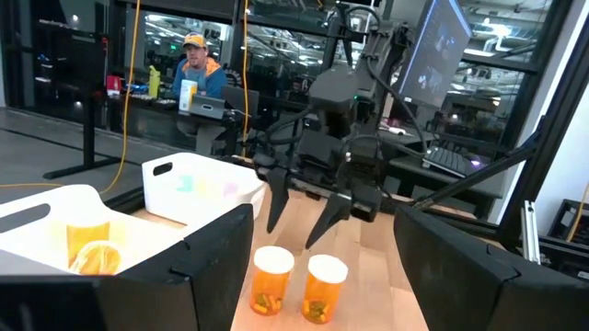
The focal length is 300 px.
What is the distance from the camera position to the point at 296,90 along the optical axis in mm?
3464

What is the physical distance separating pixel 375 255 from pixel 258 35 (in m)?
3.386

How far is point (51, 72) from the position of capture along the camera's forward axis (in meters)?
2.332

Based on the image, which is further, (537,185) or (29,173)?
(29,173)

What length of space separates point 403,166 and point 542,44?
3332mm

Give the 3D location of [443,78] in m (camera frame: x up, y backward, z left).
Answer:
(0.372, -1.221, -0.601)

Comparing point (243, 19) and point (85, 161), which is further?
point (243, 19)

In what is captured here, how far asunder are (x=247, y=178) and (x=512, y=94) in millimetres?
3792

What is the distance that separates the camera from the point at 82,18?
361.0cm

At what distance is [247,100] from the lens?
8.113ft

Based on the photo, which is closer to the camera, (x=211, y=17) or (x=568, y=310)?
(x=568, y=310)

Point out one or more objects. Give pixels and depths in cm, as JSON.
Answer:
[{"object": "person", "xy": [196, 63], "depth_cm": 248.0}]

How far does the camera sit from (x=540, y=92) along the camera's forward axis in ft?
10.412

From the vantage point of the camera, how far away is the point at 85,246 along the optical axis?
337 millimetres

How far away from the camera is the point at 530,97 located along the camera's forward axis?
10.766 ft

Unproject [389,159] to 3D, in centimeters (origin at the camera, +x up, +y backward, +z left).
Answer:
(3.3, -106.9, -33.2)

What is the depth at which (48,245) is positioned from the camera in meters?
0.351

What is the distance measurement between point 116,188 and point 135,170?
0.531 metres
